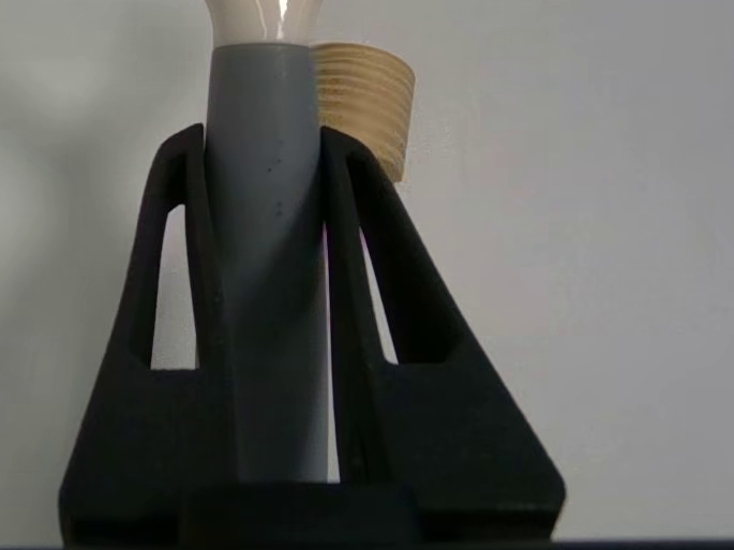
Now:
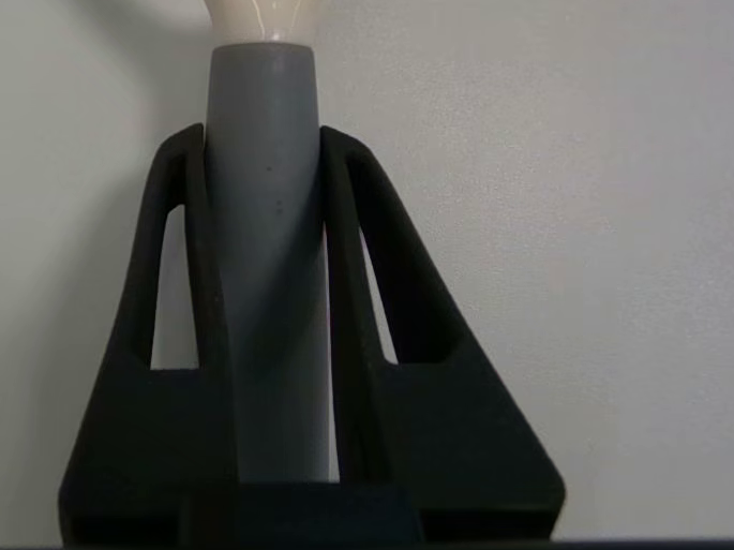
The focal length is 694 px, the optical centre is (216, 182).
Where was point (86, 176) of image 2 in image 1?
out of view
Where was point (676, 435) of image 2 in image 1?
out of view
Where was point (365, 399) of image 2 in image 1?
on the gripper
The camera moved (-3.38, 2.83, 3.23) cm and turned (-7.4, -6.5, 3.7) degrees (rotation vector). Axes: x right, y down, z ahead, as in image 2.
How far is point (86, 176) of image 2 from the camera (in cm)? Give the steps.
Same point in image 1: out of view, so can't triangulate
Estimated depth ≈ 14.3 cm
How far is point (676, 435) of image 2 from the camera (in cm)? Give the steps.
Same point in image 1: out of view, so can't triangulate
Estimated depth ≈ 13.6 cm
